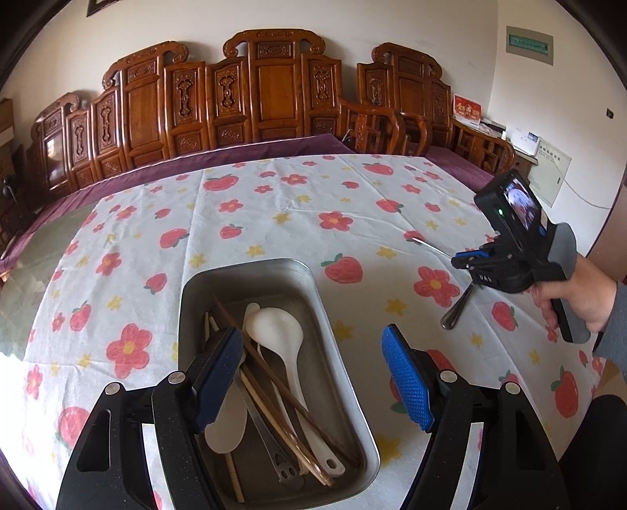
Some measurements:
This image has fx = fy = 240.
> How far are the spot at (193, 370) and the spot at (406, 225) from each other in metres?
0.386 meters.
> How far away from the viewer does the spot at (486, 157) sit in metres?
1.046 meters.
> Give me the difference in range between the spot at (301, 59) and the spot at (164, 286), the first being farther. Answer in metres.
0.622 meters.
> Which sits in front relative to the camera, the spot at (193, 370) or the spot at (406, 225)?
The spot at (193, 370).
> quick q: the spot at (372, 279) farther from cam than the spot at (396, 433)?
Yes.
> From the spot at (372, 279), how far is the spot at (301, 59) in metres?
1.233 meters.
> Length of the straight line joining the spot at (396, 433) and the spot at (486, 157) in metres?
1.529 meters.
